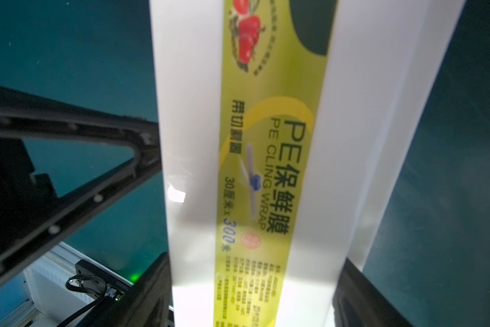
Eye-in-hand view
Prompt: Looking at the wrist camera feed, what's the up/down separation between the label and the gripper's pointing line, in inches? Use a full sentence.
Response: In the eye-in-hand camera, the up/down gap between the gripper's aim and the label is 3.7 inches up.

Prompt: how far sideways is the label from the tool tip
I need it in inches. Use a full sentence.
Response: With respect to the gripper tips, the lateral displacement of the label is 0.3 inches right.

